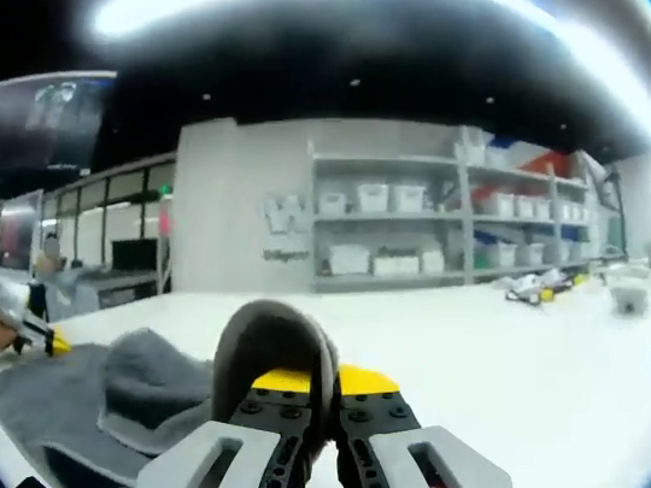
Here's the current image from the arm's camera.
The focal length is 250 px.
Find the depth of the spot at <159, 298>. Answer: Somewhere near 95.0 centimetres.
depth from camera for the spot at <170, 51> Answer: 158.9 centimetres from the camera.
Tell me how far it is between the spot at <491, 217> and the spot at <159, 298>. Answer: I'd say 280.7 centimetres.
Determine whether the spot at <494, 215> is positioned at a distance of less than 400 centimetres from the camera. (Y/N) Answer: Y
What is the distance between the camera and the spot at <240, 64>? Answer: 201.6 centimetres from the camera.
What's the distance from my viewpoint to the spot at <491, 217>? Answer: The spot at <491, 217> sits about 223.5 centimetres away.
